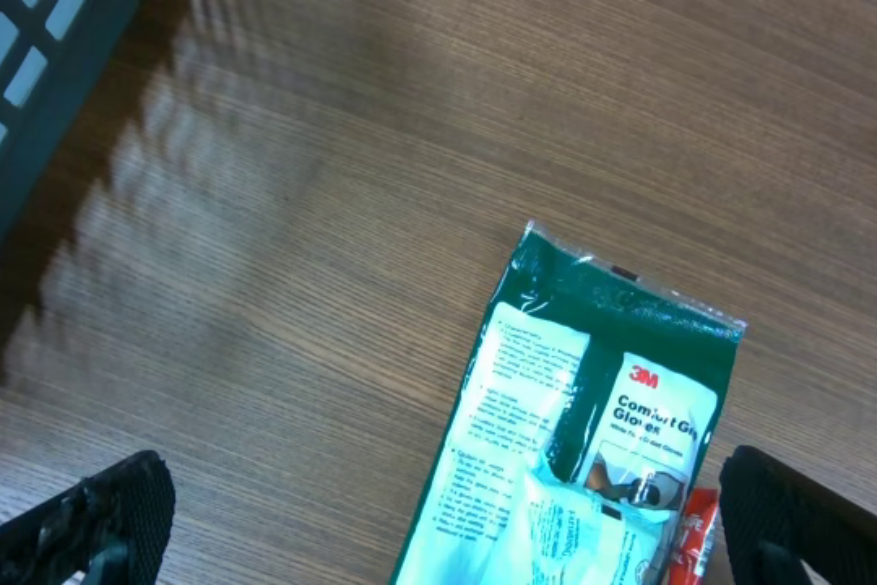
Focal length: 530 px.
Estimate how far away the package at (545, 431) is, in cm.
27.1
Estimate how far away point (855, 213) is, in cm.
31.6
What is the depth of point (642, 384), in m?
0.271
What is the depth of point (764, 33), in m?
0.332
